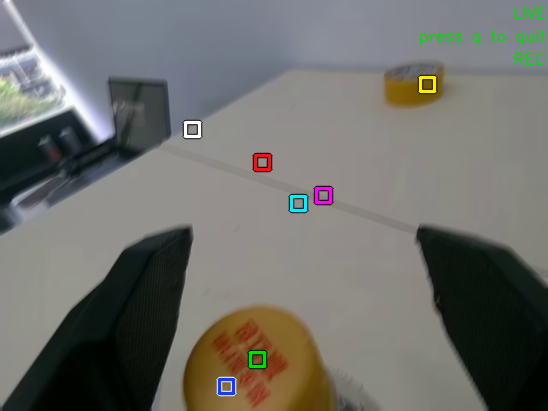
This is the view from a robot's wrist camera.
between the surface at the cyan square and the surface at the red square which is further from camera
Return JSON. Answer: {"result": "surface at the red square"}
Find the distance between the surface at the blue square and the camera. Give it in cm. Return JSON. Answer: {"result_cm": 7.1}
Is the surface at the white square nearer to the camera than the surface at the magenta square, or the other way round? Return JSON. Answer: {"result": "surface at the magenta square"}
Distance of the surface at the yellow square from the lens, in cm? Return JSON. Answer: {"result_cm": 46.9}
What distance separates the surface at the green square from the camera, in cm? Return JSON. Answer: {"result_cm": 7.5}
